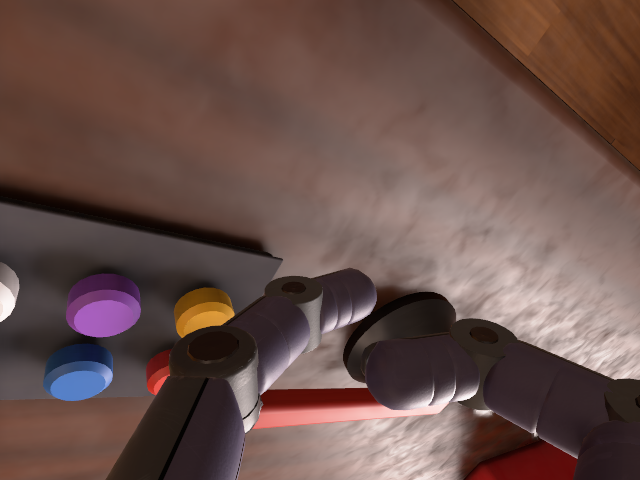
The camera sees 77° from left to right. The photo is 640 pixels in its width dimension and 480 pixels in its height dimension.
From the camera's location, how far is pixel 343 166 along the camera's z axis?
201 millimetres

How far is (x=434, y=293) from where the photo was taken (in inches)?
11.86

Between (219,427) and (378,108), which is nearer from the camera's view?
(219,427)

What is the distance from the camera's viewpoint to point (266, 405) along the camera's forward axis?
0.623 feet

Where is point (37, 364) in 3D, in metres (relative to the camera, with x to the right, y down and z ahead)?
(-0.135, 0.059, 0.191)

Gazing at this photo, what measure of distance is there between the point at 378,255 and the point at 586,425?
0.177m

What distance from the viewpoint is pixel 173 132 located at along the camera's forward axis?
15.9 centimetres

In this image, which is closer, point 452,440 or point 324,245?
point 324,245

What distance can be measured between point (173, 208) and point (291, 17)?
9.3cm

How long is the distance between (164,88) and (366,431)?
0.384 metres

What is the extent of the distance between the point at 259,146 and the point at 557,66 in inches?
54.38

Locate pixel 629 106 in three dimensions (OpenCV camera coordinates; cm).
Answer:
(114.1, -49.2, 147.1)

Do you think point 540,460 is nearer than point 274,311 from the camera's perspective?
No

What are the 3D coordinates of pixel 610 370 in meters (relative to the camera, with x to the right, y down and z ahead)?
(0.465, 0.209, 0.639)

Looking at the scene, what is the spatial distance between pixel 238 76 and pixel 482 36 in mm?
119

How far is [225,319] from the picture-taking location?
194 millimetres

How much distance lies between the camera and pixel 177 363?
8.4 cm

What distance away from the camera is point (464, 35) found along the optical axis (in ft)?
0.600

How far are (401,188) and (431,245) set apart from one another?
0.198ft

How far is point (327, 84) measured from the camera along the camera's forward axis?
172 millimetres

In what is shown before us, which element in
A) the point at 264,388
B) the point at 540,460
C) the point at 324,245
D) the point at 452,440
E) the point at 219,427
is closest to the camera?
the point at 219,427

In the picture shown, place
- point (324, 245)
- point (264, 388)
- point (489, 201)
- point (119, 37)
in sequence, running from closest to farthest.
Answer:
point (264, 388)
point (119, 37)
point (324, 245)
point (489, 201)

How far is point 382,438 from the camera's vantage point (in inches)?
17.49
